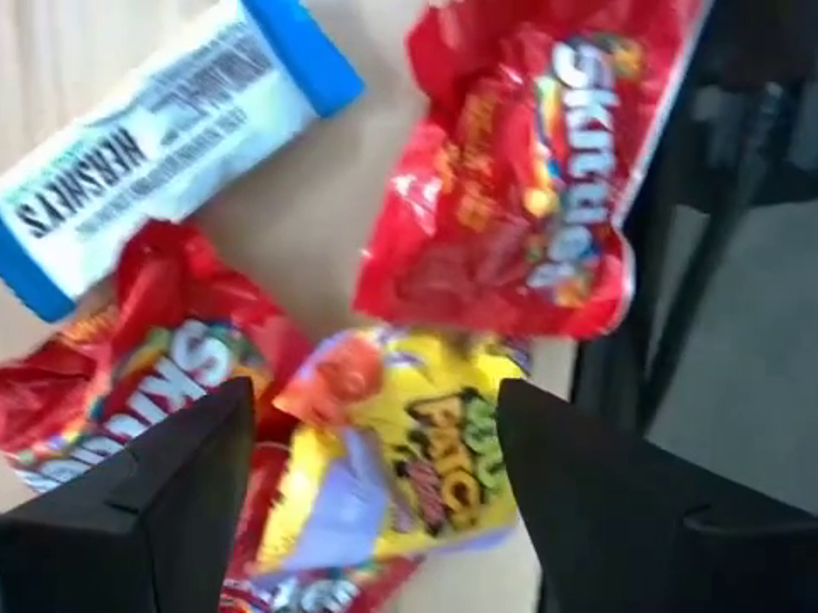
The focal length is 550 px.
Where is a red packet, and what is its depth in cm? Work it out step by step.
Pixel: (496, 256)
Edges: (413, 133), (640, 180)
Span in the image = √((640 - 413)² + (180 - 133)²) = 232 px
Actual span ≈ 5.6 cm
Depth = focal length · actual span / span in the image = 550 · 5.6 / 232 = 13.3 cm
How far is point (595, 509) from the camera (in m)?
0.074
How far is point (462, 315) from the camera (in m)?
0.136
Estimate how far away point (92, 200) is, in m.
0.118
